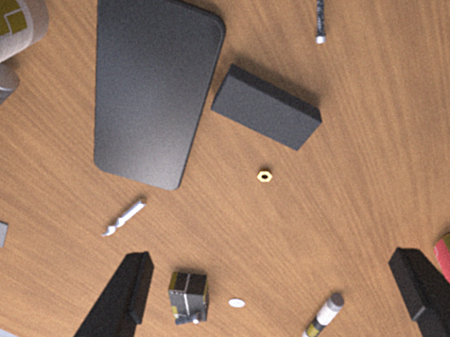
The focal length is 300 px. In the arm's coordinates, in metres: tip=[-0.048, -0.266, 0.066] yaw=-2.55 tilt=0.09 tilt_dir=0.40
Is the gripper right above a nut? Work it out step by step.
Nut: at (263, 176)
Going straight down, the gripper lands at: (271, 119)
Offset right in the picture ≈ -0.004 m
Offset up in the picture ≈ -0.063 m
Picture right, in the arm's axes = (cos(yaw), sin(yaw)) = (cos(-2.55), sin(-2.55)) = (-0.830, -0.558)
Picture up, in the arm's axes = (-sin(yaw), cos(yaw)) = (0.558, -0.830)
Move = offset right · picture right + offset up · picture up = -0.004 · (-0.830, -0.558) + (-0.063) · (0.558, -0.830) = (-0.032, 0.055) m
Goal = tip + move = (-0.048, -0.266) + (-0.032, 0.055) = (-0.080, -0.211) m
Distance to move = √((-0.032)² + 0.055²) = 0.064 m
Lined up (within 0.02 m)? 0.064 ≥ 0.02, so no
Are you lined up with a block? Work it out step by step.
Block: at (266, 109)
Going straight down, the gripper lands at: (271, 119)
Offset right in the picture ≈ -0.004 m
Offset up in the picture ≈ 0.007 m
Picture right, in the arm's axes = (cos(yaw), sin(yaw)) = (cos(-2.55), sin(-2.55)) = (-0.830, -0.558)
Picture up, in the arm's axes = (-sin(yaw), cos(yaw)) = (0.558, -0.830)
Move = offset right · picture right + offset up · picture up = -0.004 · (-0.830, -0.558) + 0.007 · (0.558, -0.830) = (0.007, -0.004) m
Goal = tip + move = (-0.048, -0.266) + (0.007, -0.004) = (-0.041, -0.270) m
Distance to move = √(0.007² + (-0.004)²) = 0.008 m
Lined up (within 0.02 m)? 0.008 < 0.02, so yes
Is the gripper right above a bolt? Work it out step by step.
Bolt: at (320, 18)
Going straight down, the gripper lands at: (271, 119)
Offset right in the picture ≈ 0.024 m
Offset up in the picture ≈ 0.056 m
Picture right, in the arm's axes = (cos(yaw), sin(yaw)) = (cos(-2.55), sin(-2.55)) = (-0.830, -0.558)
Picture up, in the arm's axes = (-sin(yaw), cos(yaw)) = (0.558, -0.830)
Move = offset right · picture right + offset up · picture up = 0.024 · (-0.830, -0.558) + 0.056 · (0.558, -0.830) = (0.011, -0.060) m
Goal = tip + move = (-0.048, -0.266) + (0.011, -0.060) = (-0.037, -0.326) m
Distance to move = √(0.011² + (-0.060)²) = 0.061 m
Lined up (within 0.02 m)? 0.061 ≥ 0.02, so no
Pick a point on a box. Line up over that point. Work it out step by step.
Box: at (188, 294)
Going straight down, the gripper lands at: (271, 119)
Offset right in the picture ≈ -0.081 m
Offset up in the picture ≈ -0.226 m
Picture right, in the arm's axes = (cos(yaw), sin(yaw)) = (cos(-2.55), sin(-2.55)) = (-0.830, -0.558)
Picture up, in the arm's axes = (-sin(yaw), cos(yaw)) = (0.558, -0.830)
Move = offset right · picture right + offset up · picture up = -0.081 · (-0.830, -0.558) + (-0.226) · (0.558, -0.830) = (-0.059, 0.233) m
Goal = tip + move = (-0.048, -0.266) + (-0.059, 0.233) = (-0.107, -0.033) m
Distance to move = √((-0.059)² + 0.233²) = 0.240 m
Already lined up (within 0.02 m)? 0.240 ≥ 0.02, so no
